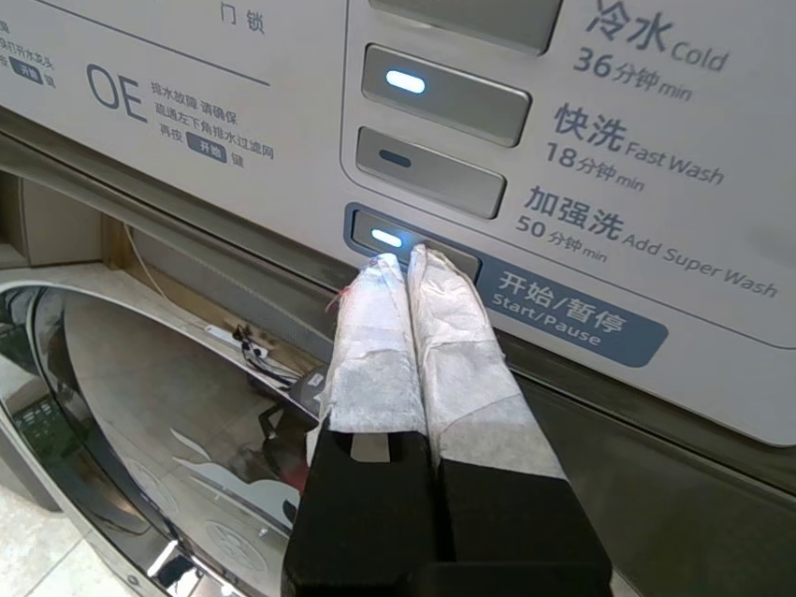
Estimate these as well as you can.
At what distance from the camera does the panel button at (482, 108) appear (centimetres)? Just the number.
9.7
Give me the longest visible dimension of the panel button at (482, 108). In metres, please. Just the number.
0.028
